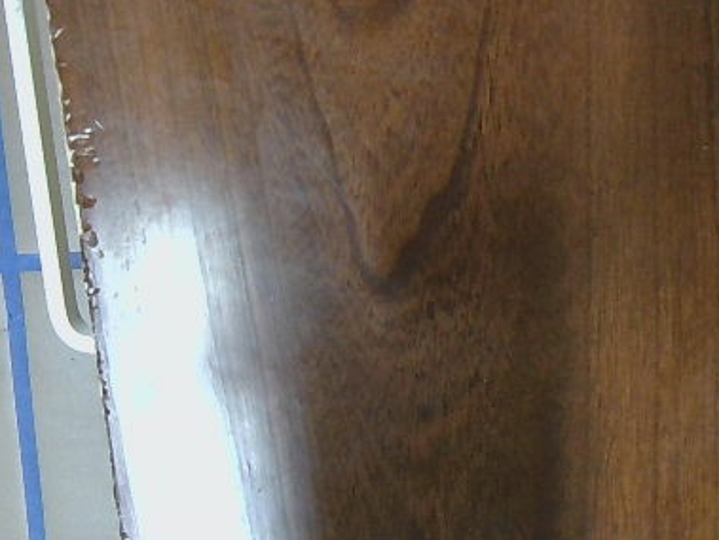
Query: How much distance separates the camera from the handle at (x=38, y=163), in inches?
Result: approx. 13.9in
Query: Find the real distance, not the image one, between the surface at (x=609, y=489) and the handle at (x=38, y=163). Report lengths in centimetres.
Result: approx. 25.0cm
